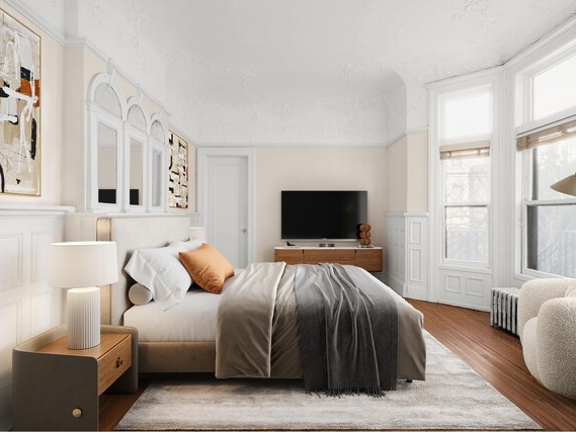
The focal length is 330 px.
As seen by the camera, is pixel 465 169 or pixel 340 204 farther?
pixel 340 204

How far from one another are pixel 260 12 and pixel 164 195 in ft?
7.11

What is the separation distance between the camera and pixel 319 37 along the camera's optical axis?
354 centimetres

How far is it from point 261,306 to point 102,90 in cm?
205

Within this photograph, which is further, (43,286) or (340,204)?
(340,204)

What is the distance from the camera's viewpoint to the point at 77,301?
185cm

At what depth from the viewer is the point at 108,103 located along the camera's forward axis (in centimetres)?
270

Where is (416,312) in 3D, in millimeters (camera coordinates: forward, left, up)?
(2158, -841, -628)

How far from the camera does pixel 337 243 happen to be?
539 cm

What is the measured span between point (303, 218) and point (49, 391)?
4.00 meters

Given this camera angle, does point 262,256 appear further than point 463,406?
Yes

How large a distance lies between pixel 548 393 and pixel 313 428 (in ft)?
5.11

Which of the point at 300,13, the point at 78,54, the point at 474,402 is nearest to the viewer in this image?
the point at 474,402

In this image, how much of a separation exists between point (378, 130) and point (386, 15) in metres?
2.36

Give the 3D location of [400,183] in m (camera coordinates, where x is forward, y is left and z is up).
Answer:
(4.79, -1.63, 0.47)

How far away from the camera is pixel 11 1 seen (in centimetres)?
189

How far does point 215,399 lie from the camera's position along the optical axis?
2040mm

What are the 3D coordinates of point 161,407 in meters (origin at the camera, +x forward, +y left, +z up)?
(1.96, 0.73, -1.11)

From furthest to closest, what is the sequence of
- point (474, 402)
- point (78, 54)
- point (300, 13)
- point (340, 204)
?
point (340, 204)
point (300, 13)
point (78, 54)
point (474, 402)

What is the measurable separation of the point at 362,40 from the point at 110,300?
341cm

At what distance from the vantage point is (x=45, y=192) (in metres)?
2.19

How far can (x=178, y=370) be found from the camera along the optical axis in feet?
7.14

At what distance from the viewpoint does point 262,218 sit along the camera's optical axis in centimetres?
545
